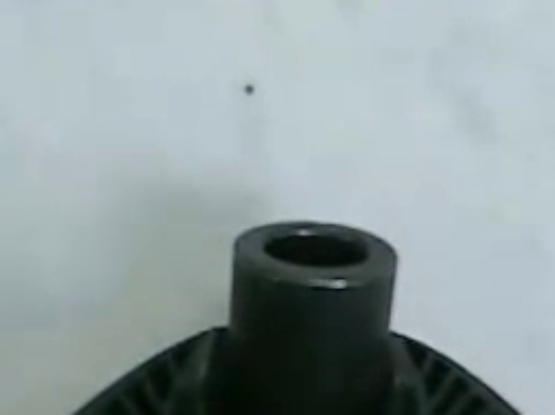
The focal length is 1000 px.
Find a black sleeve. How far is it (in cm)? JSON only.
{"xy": [311, 380], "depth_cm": 11.4}
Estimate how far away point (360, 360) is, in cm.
11.5
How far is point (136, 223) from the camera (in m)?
0.139
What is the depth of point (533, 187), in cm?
13.8
